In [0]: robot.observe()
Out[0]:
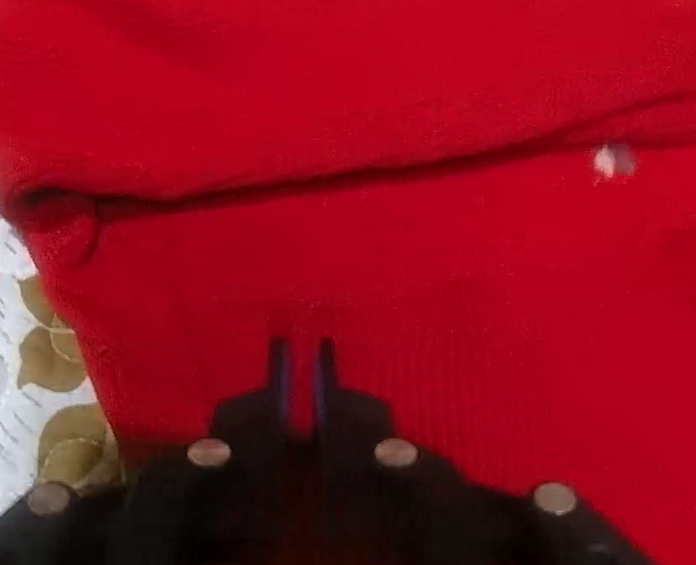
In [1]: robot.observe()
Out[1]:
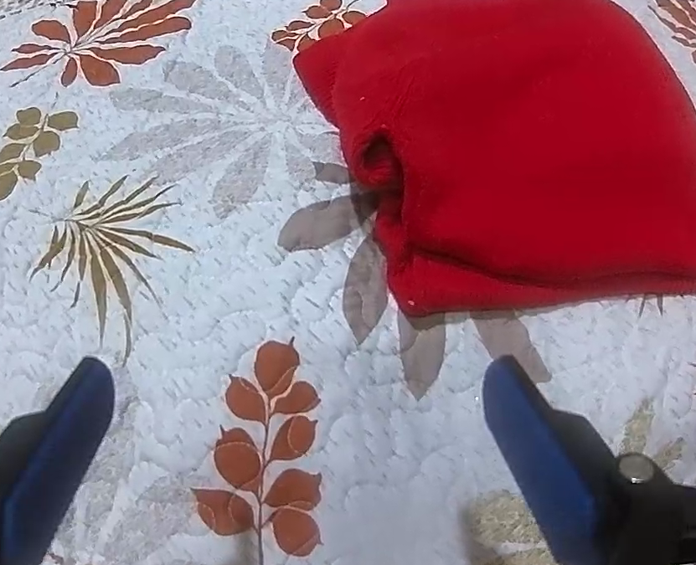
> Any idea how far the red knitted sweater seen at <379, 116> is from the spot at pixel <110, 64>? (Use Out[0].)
3.9 in
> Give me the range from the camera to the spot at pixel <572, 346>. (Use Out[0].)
6.3 in
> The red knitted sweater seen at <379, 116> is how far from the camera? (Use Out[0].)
7.0 in
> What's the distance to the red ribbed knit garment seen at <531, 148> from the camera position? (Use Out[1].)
9.1 in
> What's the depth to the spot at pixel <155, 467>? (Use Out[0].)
3.0 in
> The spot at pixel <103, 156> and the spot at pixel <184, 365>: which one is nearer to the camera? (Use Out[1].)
the spot at pixel <184, 365>
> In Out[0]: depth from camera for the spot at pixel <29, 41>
5.8 in
